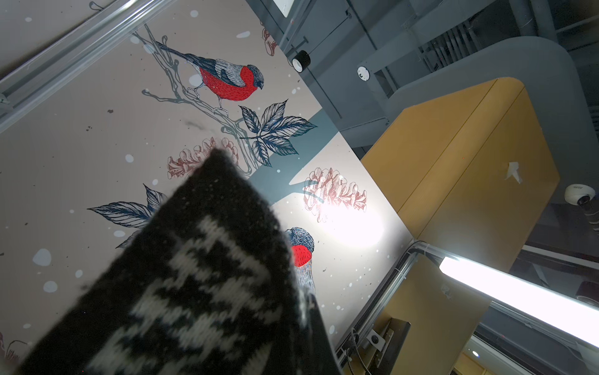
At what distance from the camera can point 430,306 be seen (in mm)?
953

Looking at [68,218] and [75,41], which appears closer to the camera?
[75,41]

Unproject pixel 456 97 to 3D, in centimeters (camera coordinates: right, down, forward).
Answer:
(103.4, -52.6, 136.5)

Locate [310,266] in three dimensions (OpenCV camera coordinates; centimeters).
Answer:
(3.9, 24.5, 66.7)

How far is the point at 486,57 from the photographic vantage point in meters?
1.186

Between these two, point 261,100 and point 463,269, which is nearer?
point 261,100

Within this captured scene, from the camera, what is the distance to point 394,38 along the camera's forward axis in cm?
173.4

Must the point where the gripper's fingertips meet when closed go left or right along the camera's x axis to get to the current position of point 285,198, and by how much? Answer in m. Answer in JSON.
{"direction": "left", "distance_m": 0.038}

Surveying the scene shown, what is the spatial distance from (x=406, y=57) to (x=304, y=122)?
1726 mm

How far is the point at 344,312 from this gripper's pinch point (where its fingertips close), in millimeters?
748

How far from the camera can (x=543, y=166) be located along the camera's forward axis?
1226 mm

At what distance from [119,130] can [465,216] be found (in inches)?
53.14

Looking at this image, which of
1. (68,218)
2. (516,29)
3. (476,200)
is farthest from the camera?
(516,29)

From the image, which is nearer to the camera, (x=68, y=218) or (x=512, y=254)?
(x=68, y=218)

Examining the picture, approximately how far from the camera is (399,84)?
6.816 feet

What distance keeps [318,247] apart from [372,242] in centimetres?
21.3

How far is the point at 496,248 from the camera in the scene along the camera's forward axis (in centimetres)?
112.2

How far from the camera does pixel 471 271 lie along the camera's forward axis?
1.997 ft

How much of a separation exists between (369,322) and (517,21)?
5.282ft

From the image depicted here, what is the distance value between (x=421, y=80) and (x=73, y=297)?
204.4cm

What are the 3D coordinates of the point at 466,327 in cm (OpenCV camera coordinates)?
(84.8, 67.8, 105.7)

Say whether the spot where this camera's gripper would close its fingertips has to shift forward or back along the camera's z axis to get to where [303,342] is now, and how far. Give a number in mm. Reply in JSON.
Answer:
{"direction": "back", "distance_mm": 27}

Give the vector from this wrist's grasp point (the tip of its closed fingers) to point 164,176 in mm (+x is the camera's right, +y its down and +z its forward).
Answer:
(-321, -67, 408)

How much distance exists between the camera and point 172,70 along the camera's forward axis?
0.492m

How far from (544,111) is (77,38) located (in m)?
1.918

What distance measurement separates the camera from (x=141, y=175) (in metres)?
0.486

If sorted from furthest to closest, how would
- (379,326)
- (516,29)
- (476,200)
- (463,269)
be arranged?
1. (516,29)
2. (476,200)
3. (379,326)
4. (463,269)
